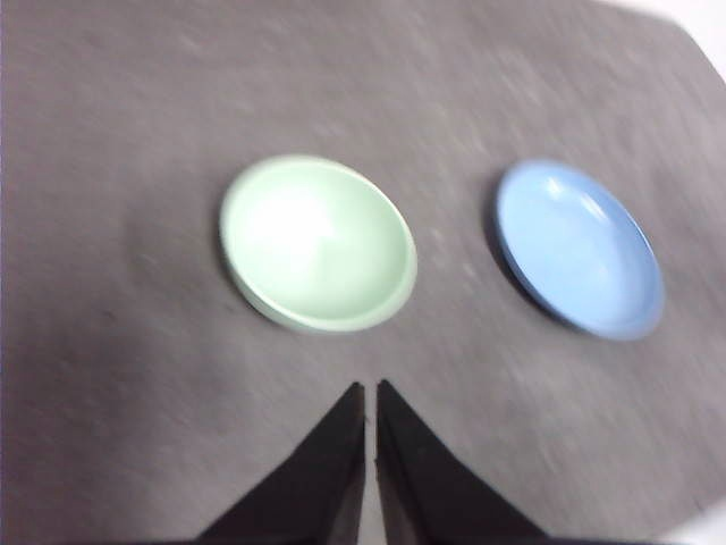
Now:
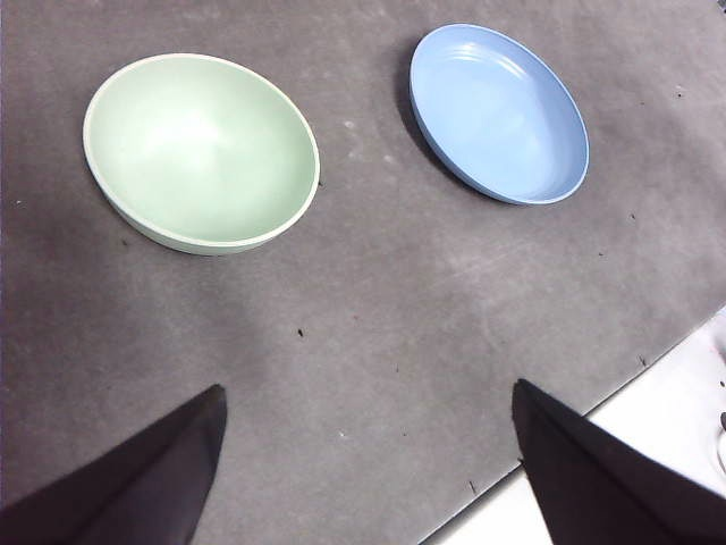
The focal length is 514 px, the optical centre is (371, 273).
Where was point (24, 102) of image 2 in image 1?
[171, 178]
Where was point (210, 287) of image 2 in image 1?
[293, 361]
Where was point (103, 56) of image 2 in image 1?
[241, 149]
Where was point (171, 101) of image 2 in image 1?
[293, 194]
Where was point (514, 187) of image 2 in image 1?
[584, 315]
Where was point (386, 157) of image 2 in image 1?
[466, 268]
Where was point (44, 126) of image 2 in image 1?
[184, 199]
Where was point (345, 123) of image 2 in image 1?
[434, 233]
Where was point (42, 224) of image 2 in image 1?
[165, 280]
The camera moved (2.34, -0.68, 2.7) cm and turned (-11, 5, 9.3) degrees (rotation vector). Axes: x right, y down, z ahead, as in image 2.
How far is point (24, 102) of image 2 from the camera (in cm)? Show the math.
In image 1: (171, 178)
Lens distortion: small
Corrected for the turn = (171, 178) rotated by (11, -5, -9.3) degrees = (83, 107)
Parallax in x = 83 − 24 = 59 px
Pixels from centre = 83 − 371 = -288 px
Depth = (focal length × move right − pixels from centre × move ahead) ÷ parallax = (514 × 2.34 − (-288) × 2.7) ÷ 59 = (1202.76 − (-777.6)) ÷ 59 = 1980.36 ÷ 59 = 33.6 cm
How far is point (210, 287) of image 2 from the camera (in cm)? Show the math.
In image 1: (293, 361)
Lens distortion: small
Corrected for the turn = (293, 361) rotated by (11, -5, -9.3) degrees = (256, 277)
Parallax in x = 256 − 210 = 46 px
Pixels from centre = 256 − 371 = -115 px
Depth = (focal length × move right − pixels from centre × move ahead) ÷ parallax = (514 × 2.34 − (-115) × 2.7) ÷ 46 = (1202.76 − (-310.5)) ÷ 46 = 1513.26 ÷ 46 = 32.9 cm
